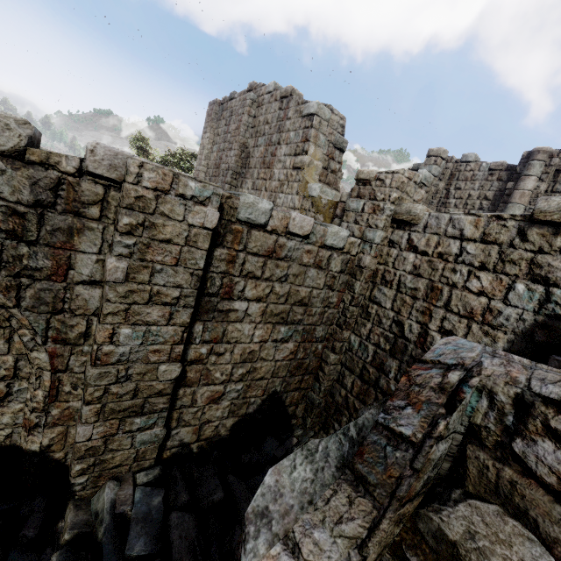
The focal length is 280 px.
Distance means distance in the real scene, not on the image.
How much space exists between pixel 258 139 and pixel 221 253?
9804 millimetres

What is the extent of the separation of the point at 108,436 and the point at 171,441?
4.84 feet

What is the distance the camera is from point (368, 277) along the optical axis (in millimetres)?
7066

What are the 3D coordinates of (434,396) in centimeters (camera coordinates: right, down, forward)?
(66, 50, 121)

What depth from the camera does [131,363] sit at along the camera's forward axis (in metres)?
4.39

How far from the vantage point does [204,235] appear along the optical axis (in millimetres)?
4387

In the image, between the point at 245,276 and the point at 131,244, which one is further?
the point at 245,276

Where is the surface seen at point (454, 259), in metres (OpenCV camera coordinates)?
(3.49, -0.41, 5.62)

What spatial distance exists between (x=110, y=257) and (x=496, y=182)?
53.6 feet

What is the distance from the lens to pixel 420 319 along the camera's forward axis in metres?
6.01

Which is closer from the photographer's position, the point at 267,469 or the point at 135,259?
the point at 135,259

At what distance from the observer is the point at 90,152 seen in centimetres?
357

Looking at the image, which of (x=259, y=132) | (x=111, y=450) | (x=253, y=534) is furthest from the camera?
(x=259, y=132)

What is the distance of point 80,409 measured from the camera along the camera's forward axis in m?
4.49

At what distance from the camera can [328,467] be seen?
1.44 m

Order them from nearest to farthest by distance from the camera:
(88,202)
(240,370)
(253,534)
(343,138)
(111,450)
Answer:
(253,534)
(88,202)
(111,450)
(240,370)
(343,138)

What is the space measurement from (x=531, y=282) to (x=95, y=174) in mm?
6786

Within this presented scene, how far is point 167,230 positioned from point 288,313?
3302 mm

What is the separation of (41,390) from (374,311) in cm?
654

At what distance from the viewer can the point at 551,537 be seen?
3.22ft

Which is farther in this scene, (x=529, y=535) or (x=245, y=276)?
(x=245, y=276)

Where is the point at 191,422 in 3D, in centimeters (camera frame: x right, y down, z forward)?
(-185, 296, 583)

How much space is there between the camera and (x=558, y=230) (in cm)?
445
